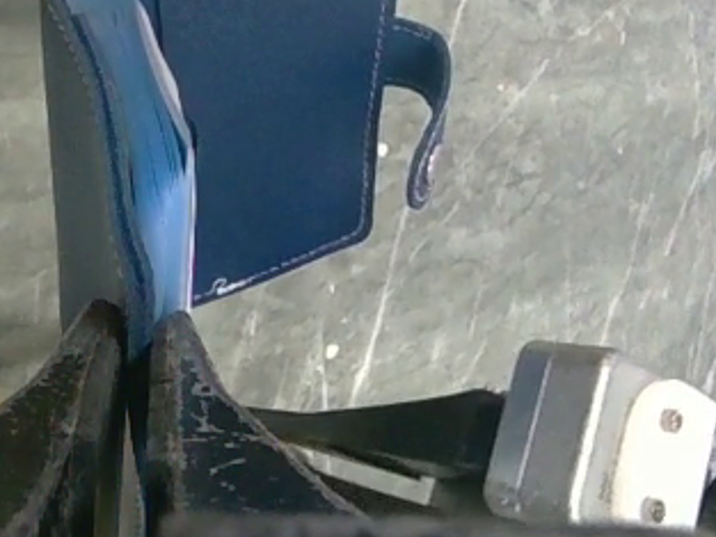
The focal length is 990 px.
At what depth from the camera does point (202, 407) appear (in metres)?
0.100

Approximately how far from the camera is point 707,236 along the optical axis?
29.08 inches

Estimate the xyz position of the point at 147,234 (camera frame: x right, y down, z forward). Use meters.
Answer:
(-0.028, -0.004, 0.127)

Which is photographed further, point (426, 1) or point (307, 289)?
point (426, 1)

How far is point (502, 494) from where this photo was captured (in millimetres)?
228

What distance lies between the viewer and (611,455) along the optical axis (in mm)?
224

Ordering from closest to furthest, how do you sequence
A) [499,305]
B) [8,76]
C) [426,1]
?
[8,76] → [426,1] → [499,305]

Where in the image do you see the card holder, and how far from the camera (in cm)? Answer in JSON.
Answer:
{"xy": [271, 83], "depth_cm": 21.1}

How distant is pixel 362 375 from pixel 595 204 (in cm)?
21.7

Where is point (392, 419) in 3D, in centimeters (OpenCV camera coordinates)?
(0.9, 4.6, 31.2)

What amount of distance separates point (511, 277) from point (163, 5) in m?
0.392

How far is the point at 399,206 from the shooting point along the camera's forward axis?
47.6cm

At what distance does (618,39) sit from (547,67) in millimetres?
80

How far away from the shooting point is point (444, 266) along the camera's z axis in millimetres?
510

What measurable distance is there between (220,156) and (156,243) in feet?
0.287

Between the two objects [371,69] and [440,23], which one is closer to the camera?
[371,69]

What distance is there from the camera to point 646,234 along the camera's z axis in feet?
2.192

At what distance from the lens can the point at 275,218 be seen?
0.233 metres
